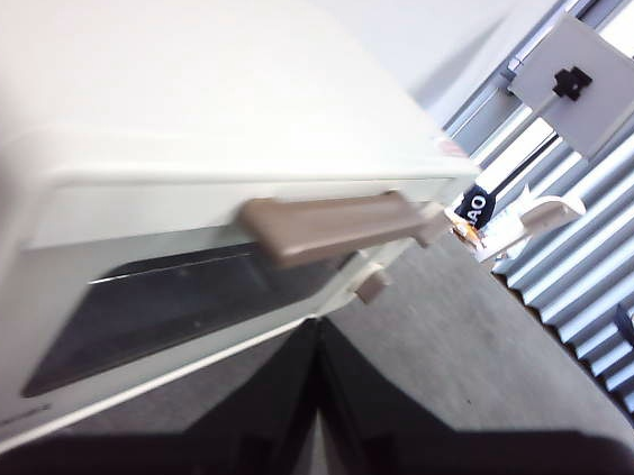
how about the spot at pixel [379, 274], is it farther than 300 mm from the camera yep
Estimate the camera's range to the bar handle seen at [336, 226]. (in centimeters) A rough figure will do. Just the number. 21
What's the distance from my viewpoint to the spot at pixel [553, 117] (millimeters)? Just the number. 1173
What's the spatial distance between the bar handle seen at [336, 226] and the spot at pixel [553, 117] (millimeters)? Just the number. 1130
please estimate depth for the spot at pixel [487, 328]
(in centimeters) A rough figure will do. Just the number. 73
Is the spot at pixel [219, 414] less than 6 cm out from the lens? nope
